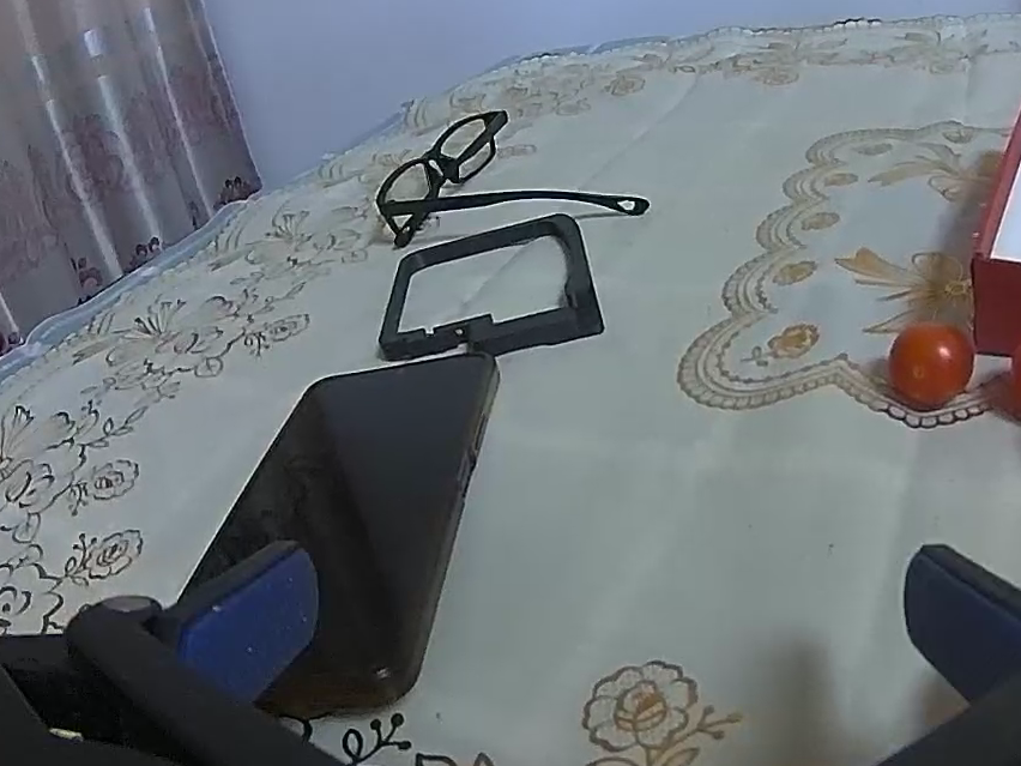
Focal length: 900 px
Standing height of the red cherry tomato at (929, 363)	2.0 centimetres
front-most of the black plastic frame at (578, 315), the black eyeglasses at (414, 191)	the black plastic frame
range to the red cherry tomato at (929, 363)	25.0 centimetres
